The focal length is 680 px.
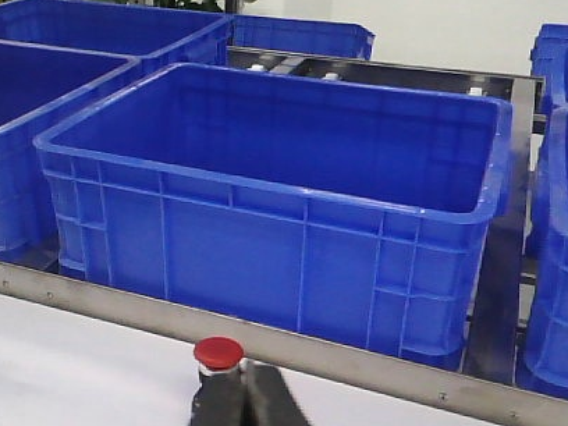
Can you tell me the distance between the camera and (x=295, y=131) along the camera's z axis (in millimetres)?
889

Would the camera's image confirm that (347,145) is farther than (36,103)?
No

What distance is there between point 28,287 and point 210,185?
26.2cm

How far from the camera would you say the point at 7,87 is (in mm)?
1004

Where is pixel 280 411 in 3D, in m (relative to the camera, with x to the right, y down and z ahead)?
(0.000, 0.028, 0.096)

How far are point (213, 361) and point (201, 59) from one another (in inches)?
26.91

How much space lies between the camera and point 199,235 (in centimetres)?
63.3

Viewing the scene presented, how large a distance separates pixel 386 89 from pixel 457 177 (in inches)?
5.34

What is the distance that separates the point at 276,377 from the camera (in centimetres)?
10.8

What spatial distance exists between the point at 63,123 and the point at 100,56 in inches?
10.30

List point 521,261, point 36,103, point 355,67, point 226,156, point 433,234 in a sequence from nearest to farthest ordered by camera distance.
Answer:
point 433,234
point 521,261
point 226,156
point 36,103
point 355,67

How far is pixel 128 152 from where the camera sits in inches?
32.00

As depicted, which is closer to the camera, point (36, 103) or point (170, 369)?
point (170, 369)

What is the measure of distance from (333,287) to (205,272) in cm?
12.6

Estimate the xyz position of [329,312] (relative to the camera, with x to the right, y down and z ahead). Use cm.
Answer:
(4.1, 9.0, 62.4)

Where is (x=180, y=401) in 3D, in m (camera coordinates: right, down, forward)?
(-0.089, 0.162, 0.579)

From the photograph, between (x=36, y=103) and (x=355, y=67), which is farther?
(x=355, y=67)

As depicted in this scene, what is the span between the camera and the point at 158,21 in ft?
4.049

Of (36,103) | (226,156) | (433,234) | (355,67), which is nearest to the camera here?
(433,234)

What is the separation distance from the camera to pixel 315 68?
1440mm

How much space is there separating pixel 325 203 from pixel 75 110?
365 millimetres

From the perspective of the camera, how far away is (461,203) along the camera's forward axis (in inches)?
33.69

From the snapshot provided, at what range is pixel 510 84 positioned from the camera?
1406 millimetres
